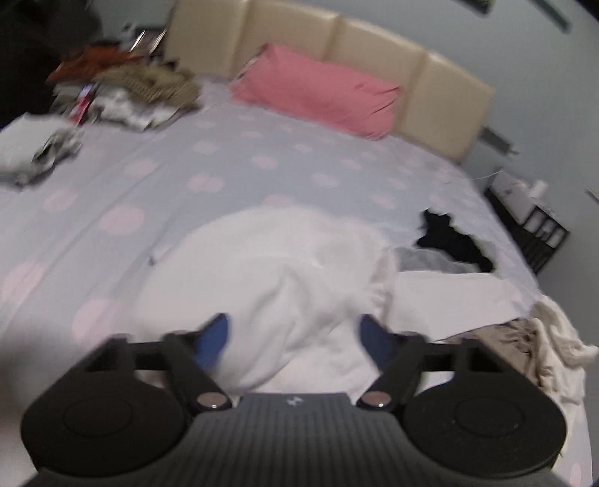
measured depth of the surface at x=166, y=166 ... 19.6 inches
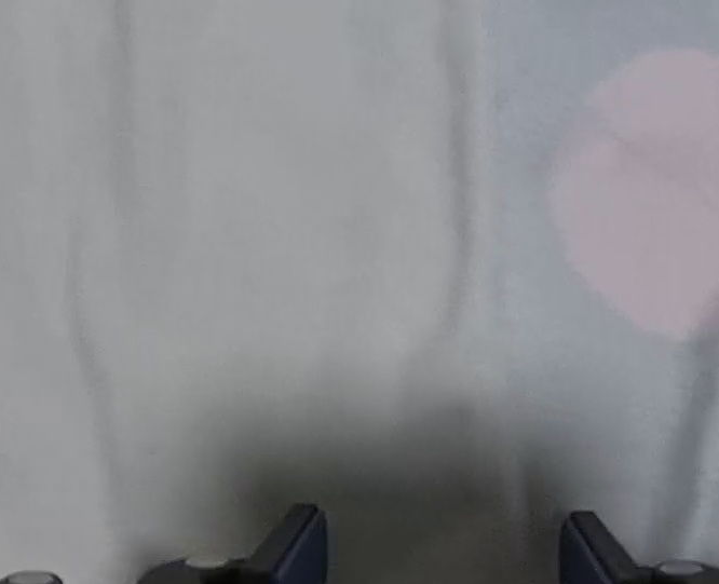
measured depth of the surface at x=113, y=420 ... 7.1 inches
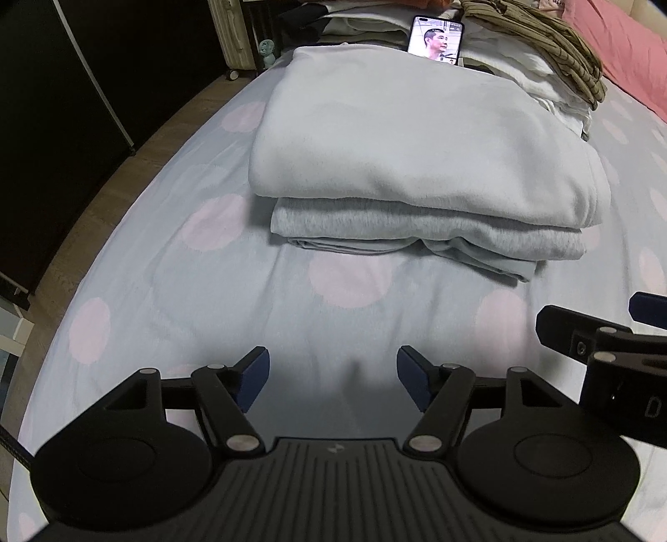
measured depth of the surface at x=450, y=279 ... 9.6 inches
